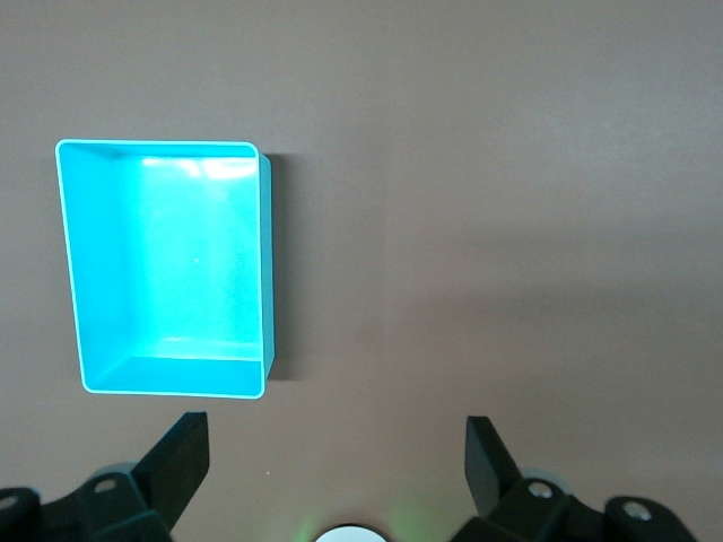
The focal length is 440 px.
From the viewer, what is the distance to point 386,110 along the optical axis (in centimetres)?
59.1

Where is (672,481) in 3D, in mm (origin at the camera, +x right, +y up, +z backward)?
(490, -328, -692)

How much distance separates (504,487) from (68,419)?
78.4 centimetres

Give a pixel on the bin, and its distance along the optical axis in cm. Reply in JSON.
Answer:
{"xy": [266, 271], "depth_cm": 58.7}

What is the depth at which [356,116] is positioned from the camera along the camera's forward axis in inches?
23.36

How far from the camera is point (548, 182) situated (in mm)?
606

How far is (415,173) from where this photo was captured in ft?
1.99

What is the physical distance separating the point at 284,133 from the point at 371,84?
13.5 centimetres

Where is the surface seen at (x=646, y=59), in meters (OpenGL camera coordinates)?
(0.372, 0.287, -0.574)

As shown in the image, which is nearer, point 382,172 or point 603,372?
point 382,172

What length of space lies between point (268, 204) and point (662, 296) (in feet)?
1.91

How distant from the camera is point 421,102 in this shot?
0.59 metres

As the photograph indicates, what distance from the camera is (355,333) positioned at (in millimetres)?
652

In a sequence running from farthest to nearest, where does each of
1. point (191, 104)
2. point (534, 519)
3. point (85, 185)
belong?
point (191, 104) > point (85, 185) > point (534, 519)

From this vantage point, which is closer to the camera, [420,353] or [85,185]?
[85,185]

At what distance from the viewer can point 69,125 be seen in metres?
0.60

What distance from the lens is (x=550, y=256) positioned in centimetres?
62.6

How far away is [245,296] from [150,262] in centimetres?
14.6
